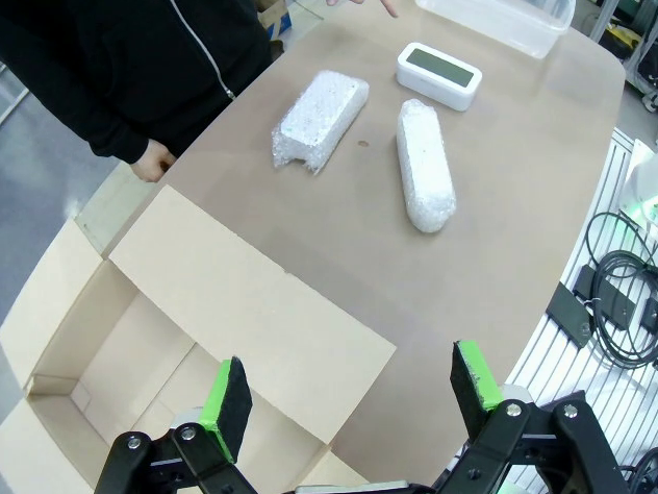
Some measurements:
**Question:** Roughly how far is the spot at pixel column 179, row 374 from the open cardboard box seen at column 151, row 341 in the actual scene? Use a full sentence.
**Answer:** The spot at pixel column 179, row 374 and the open cardboard box seen at column 151, row 341 sit about 6.5 centimetres from each other.

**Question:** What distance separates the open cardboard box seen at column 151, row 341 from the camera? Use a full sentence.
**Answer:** The estimated depth of the open cardboard box seen at column 151, row 341 from the camera is 48.4 centimetres.

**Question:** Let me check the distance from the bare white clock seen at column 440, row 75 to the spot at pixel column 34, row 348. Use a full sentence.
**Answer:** The direct distance between the bare white clock seen at column 440, row 75 and the spot at pixel column 34, row 348 works out to 72.5 centimetres.

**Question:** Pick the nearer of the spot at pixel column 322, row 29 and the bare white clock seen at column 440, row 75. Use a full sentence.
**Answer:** Between the bare white clock seen at column 440, row 75 and the spot at pixel column 322, row 29, the nearer to the camera turns out to be the bare white clock seen at column 440, row 75.

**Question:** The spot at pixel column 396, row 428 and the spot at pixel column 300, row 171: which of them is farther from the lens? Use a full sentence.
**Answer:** Depth comparison of the spot at pixel column 396, row 428 and the spot at pixel column 300, row 171: the farther is the spot at pixel column 300, row 171.

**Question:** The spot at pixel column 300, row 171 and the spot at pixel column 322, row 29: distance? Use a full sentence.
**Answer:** The estimated distance from the spot at pixel column 322, row 29 to the spot at pixel column 300, row 171 is 32.8 centimetres.

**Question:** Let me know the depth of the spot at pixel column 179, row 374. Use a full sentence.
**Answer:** The distance between the camera and the spot at pixel column 179, row 374 comes out to 46.7 centimetres.

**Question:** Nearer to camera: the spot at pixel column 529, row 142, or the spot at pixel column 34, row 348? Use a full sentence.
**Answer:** Of the spot at pixel column 529, row 142 and the spot at pixel column 34, row 348, the shallower in depth is the spot at pixel column 34, row 348.

